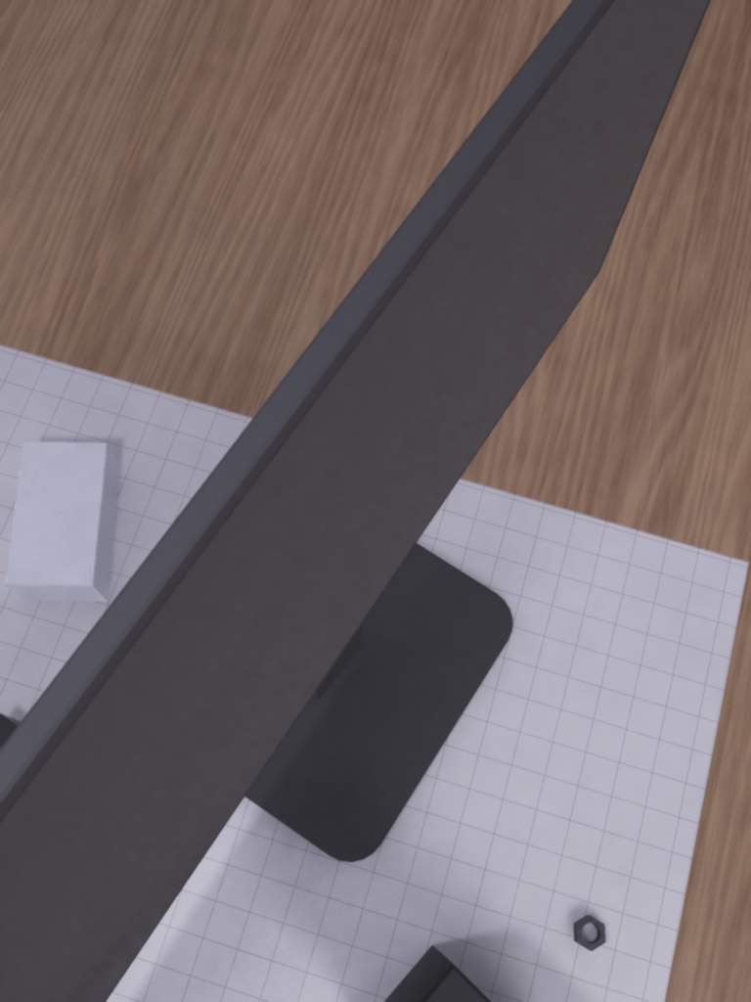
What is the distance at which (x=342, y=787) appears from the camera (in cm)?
73.1

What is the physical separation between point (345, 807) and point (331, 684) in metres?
0.085

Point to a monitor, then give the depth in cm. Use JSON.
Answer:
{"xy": [329, 538], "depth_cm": 40.6}

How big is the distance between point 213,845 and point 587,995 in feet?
0.880

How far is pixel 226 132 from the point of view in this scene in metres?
1.685

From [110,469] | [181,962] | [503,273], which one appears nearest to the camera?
[503,273]

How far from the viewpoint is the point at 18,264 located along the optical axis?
1.598 m

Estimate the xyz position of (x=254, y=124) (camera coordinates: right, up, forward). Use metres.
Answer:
(-0.193, 0.601, 1.691)

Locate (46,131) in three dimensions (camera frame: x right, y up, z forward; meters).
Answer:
(-0.522, 0.586, 1.679)

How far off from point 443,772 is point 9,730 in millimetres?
297

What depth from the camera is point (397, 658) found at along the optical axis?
0.762 meters

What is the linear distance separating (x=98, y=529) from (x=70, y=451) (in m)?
0.065

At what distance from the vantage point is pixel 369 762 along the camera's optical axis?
2.418 ft

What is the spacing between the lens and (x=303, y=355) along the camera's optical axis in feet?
0.918

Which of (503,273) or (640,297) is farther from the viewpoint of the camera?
(640,297)

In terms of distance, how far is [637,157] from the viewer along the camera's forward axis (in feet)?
1.886

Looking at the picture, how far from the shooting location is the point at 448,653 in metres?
0.764

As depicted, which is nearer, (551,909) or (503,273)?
(503,273)
